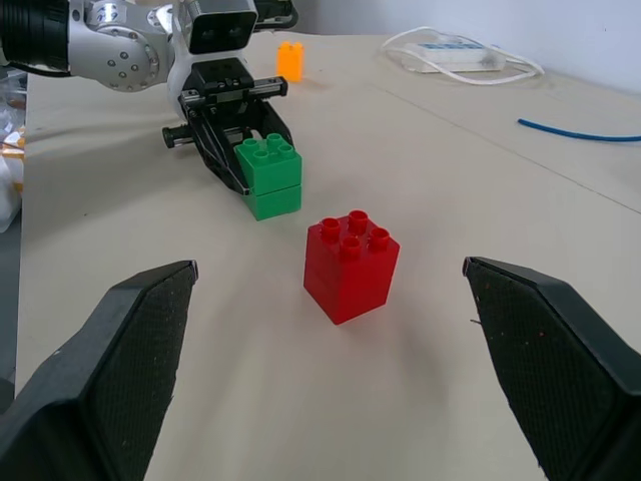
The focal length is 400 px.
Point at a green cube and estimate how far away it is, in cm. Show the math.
Location: (270, 162)
Opposite edges: (242, 170), (298, 155)
Apparent span = √((298 − 242)² + (170 − 155)²) = 58 px
True span ≈ 3.6 cm
Depth = focal length × true span ÷ apparent span = 400 × 3.6 ÷ 58 = 24.8 cm
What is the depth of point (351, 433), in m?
0.15
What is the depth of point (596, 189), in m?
0.32
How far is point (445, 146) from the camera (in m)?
0.38
